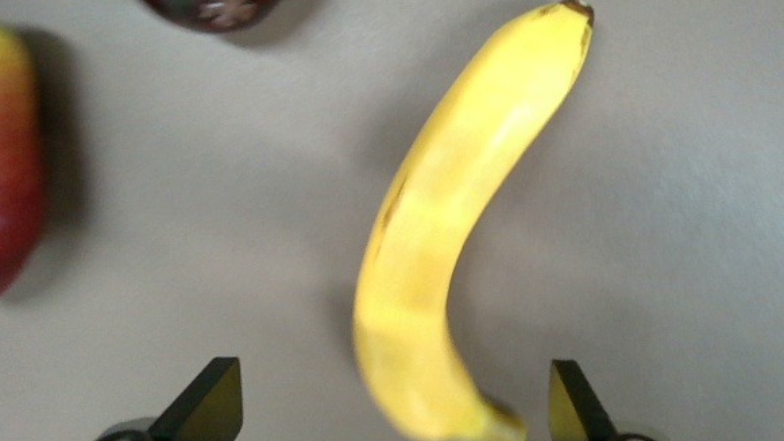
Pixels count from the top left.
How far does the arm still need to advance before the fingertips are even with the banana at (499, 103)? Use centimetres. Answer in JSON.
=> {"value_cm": 2.7}
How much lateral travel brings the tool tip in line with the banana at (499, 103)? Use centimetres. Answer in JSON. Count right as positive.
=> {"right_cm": 3.5}
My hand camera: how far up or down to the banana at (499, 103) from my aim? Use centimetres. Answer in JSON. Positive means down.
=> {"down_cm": -9.1}
